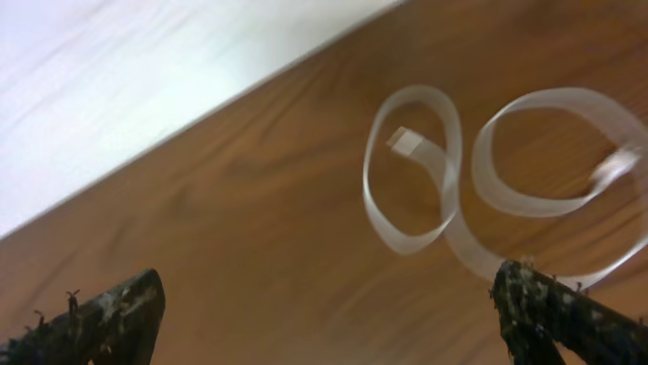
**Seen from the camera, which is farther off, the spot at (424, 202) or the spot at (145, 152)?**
The spot at (145, 152) is deeper.

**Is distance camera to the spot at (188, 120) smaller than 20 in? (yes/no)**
Yes

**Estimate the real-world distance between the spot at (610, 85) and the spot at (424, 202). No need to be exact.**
Close to 7 in.

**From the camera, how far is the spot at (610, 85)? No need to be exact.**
The depth is 11 in.

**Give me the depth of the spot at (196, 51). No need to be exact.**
The camera is 11 in from the spot at (196, 51).

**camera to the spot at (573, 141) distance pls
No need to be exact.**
That's 10 in.

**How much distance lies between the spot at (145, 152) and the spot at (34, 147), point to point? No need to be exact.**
Close to 4 in.

